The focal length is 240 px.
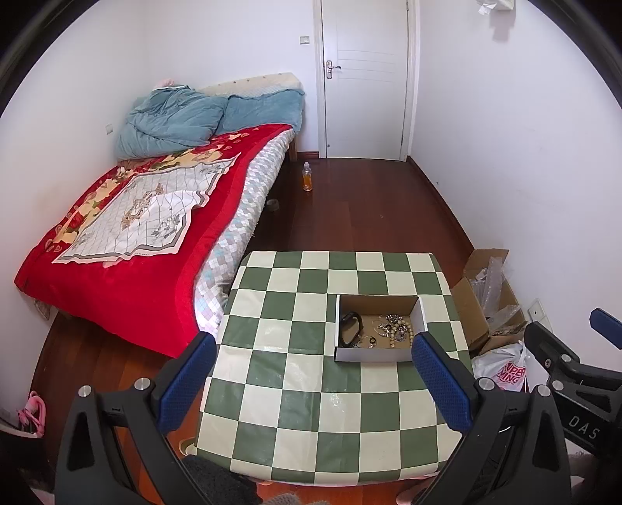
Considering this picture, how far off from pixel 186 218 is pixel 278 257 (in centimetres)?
36.8

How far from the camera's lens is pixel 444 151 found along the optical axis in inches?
58.26

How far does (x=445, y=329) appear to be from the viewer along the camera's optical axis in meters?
0.484

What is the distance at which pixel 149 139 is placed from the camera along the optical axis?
1.414 metres

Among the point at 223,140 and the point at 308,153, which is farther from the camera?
the point at 308,153

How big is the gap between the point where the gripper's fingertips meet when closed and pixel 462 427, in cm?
9.4

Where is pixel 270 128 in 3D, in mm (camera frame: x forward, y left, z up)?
(1603, 324, 1032)

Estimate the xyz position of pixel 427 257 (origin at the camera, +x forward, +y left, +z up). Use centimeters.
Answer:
(65.4, -34.4, 1.8)

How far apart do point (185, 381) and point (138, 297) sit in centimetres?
65.2

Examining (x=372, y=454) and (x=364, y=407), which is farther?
(x=364, y=407)

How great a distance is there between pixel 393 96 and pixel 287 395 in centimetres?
246.6

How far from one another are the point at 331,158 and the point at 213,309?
2.210 m

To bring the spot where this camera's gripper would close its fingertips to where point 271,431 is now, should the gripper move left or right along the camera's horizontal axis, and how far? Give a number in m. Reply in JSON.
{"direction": "left", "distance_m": 0.074}

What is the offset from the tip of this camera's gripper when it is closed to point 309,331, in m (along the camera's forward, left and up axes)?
(0.378, 0.006, -0.114)

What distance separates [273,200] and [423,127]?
153.2 centimetres

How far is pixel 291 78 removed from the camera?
1.695m

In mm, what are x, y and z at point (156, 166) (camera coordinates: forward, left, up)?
(1349, 1124, 699)

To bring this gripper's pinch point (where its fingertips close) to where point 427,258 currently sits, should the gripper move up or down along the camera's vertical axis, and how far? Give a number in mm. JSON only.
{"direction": "up", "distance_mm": 48}

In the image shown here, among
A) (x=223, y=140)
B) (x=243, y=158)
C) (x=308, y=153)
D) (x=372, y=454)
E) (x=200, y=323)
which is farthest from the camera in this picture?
(x=308, y=153)

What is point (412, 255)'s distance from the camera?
0.662 m

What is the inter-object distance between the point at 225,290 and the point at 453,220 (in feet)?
5.025

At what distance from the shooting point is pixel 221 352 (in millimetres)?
470

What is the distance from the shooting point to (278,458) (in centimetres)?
31.6

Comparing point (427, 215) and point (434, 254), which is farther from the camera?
point (427, 215)

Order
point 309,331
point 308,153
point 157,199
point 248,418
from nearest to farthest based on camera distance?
point 248,418 < point 309,331 < point 157,199 < point 308,153

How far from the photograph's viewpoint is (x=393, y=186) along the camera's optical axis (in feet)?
6.233

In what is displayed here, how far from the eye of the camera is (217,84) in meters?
1.697
